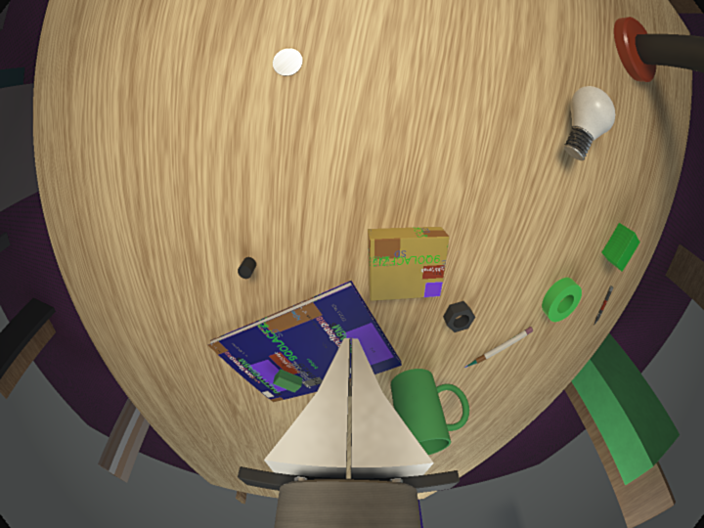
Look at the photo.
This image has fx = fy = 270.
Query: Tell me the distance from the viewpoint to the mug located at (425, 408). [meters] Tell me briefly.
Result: Its depth is about 0.298 m.
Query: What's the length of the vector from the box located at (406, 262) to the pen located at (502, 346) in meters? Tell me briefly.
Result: About 0.229 m apart.
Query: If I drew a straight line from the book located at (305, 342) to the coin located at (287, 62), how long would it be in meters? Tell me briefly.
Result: Around 0.293 m, point to point.
